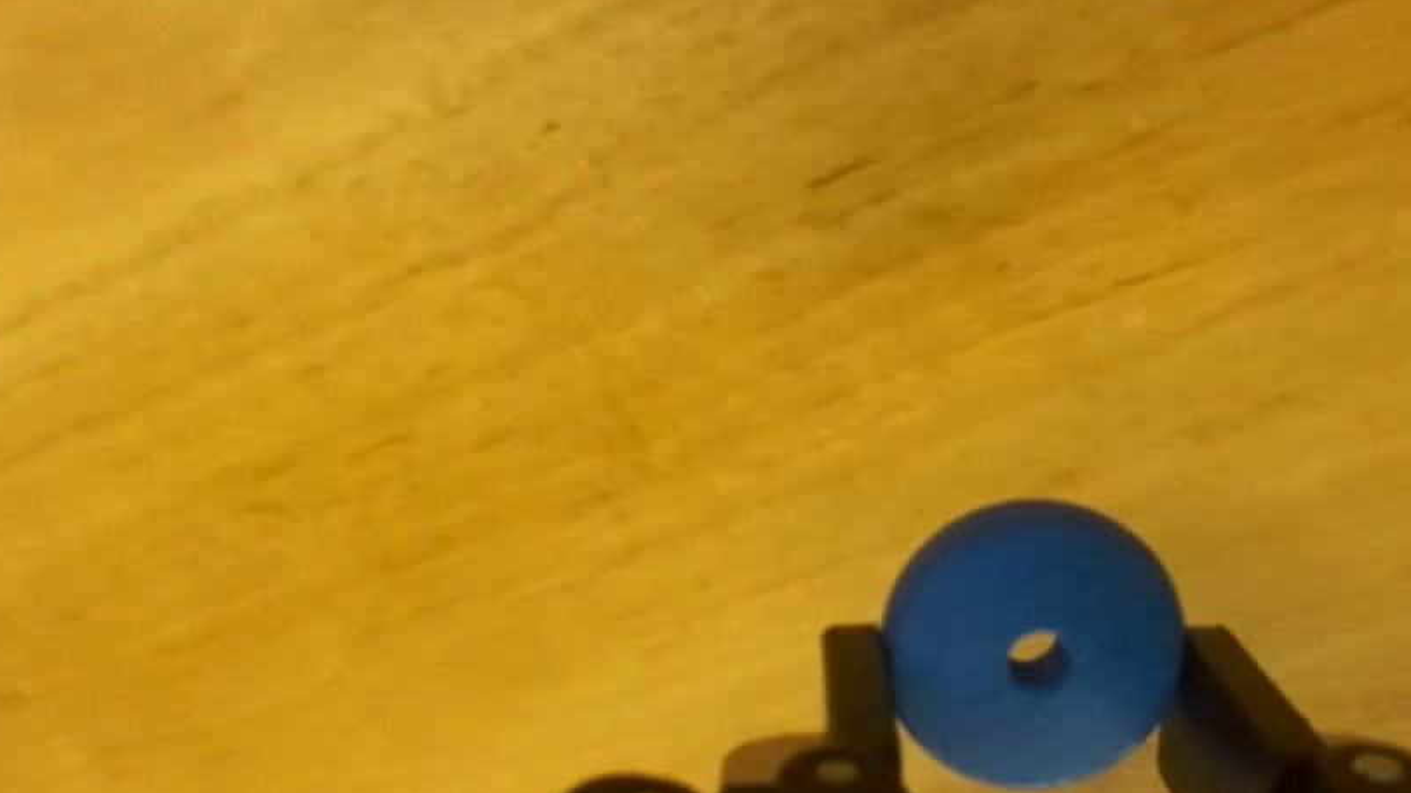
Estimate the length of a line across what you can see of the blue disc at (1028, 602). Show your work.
Physical span ≈ 3.6 cm
Edges: (1011, 502), (1061, 784)
Apparent span = √((1061 - 1011)² + (784 - 502)²) = 286 px
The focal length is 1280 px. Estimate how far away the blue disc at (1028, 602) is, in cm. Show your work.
Distance from the camera = focal length · physical span / apparent span = 1280 · 3.6 / 286 = 16.1 cm
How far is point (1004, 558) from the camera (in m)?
0.16
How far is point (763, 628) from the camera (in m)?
0.25
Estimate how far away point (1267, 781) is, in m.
0.14
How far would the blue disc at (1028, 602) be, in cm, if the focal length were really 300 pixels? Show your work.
Distance from the camera = focal length · physical span / apparent span = 300 · 3.6 / 286 = 3.8 cm
